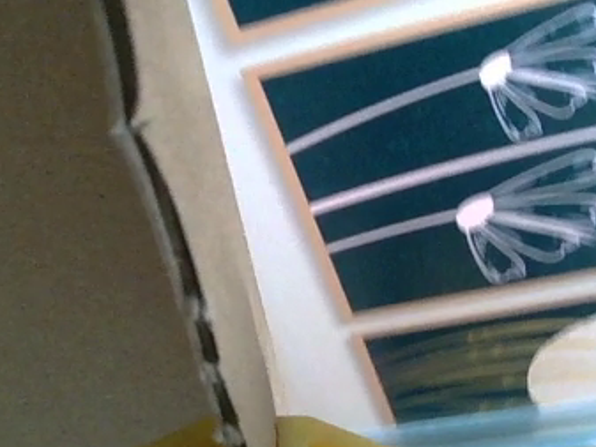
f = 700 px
How far does the spot at (296, 356) lie from the point of view of this shot? Answer in a sentence.
Answer:
The camera sees the spot at (296, 356) at a depth of 77.0cm.
Camera distance of the spot at (329, 75)? Answer in a sentence.
Answer:
The distance between the lens and the spot at (329, 75) is 50.6cm.
Need depth of the spot at (506, 198) from the camera. Answer in a sentence.
Answer:
The z-distance from the camera to the spot at (506, 198) is 60.6cm.
In this image, which is closer: the spot at (411, 440) or the spot at (305, 143)? Answer in a sentence.
Answer:
Between the spot at (305, 143) and the spot at (411, 440), the nearer to the camera turns out to be the spot at (305, 143).
what's the real distance the spot at (338, 103) to the spot at (305, 143)
Answer in a sentence.
Answer:
The actual distance between the spot at (338, 103) and the spot at (305, 143) is close to 4.6cm.
Let me know the depth of the spot at (338, 103). Answer in a sentence.
Answer:
From the lens, the spot at (338, 103) is about 52.5cm away.
From the camera, how far is the spot at (282, 135)? Answer in a sentence.
Answer:
The spot at (282, 135) is at a depth of 54.4cm.
